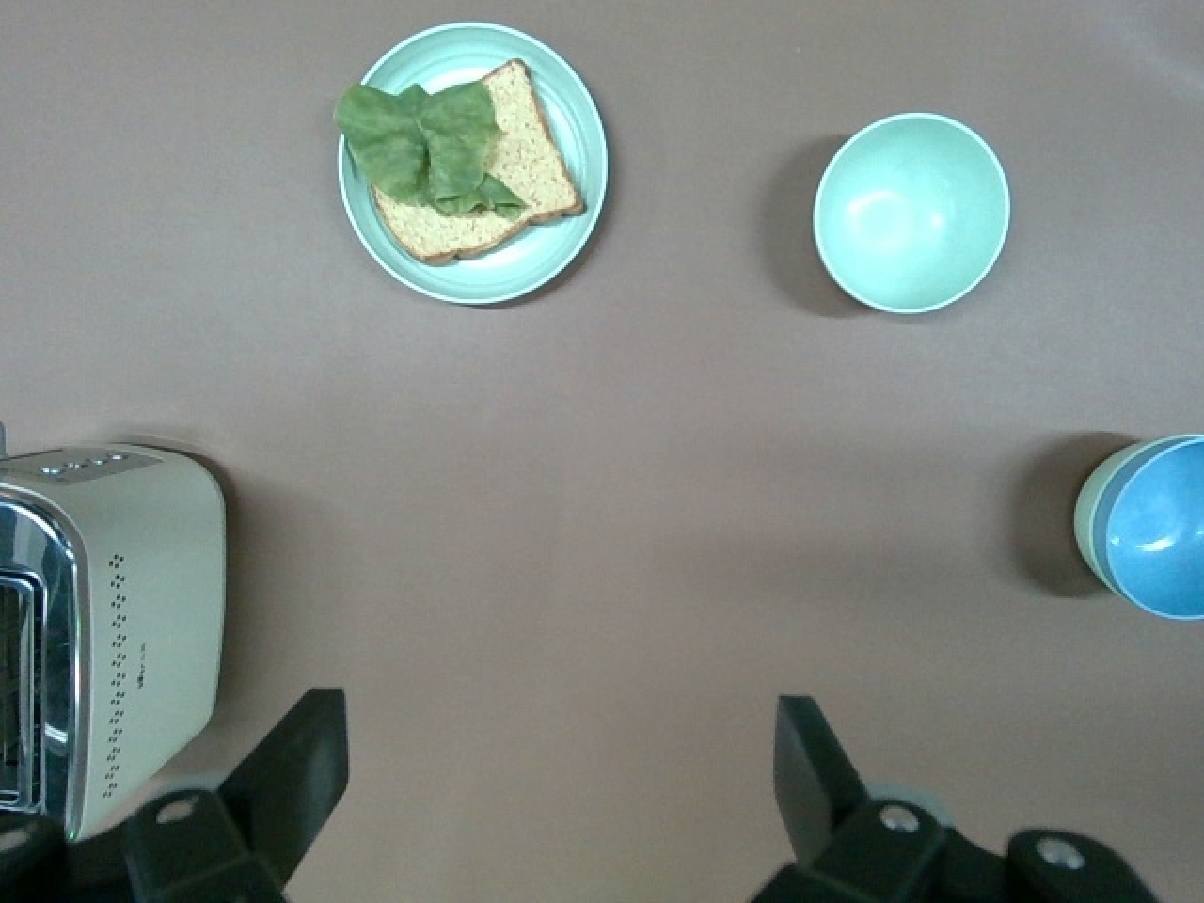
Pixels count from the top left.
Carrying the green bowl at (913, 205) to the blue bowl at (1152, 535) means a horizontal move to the right in the frame.
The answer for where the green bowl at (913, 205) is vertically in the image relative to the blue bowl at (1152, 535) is up.
